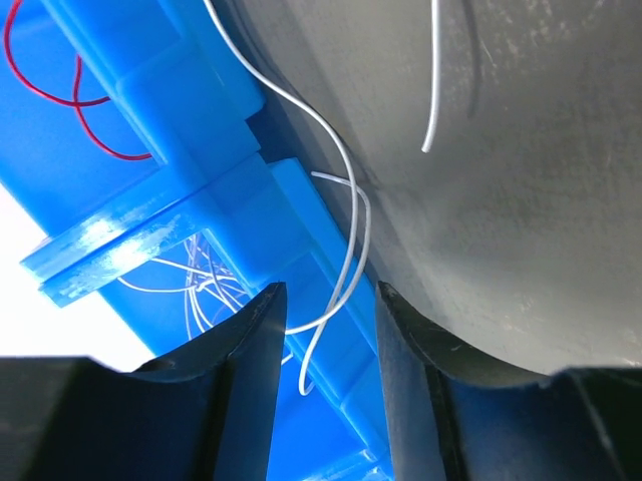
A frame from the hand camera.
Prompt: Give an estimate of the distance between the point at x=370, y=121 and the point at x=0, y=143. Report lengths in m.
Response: approximately 0.291 meters

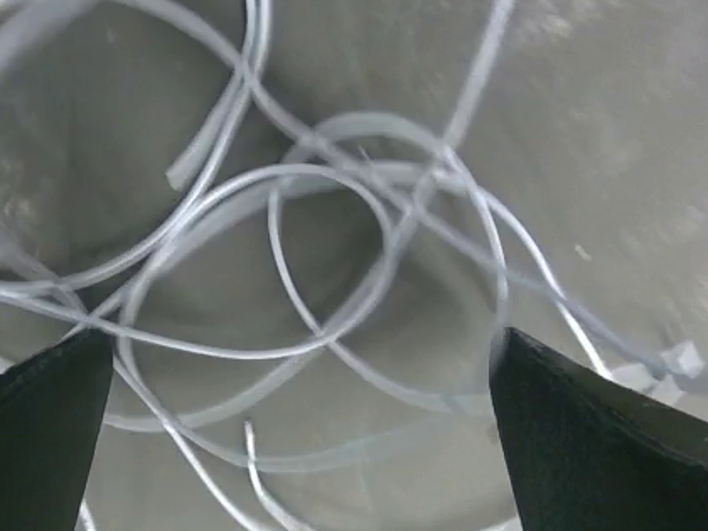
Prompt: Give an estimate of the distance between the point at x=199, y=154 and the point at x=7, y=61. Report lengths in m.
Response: approximately 0.039 meters

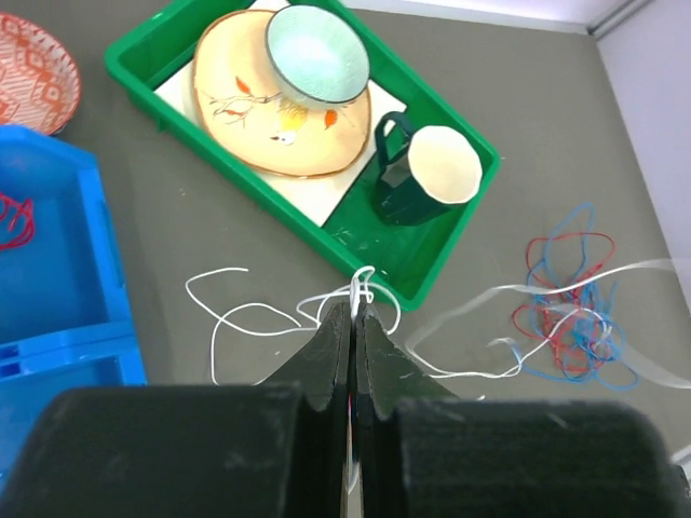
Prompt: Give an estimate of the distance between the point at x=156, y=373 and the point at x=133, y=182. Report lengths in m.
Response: approximately 0.183 meters

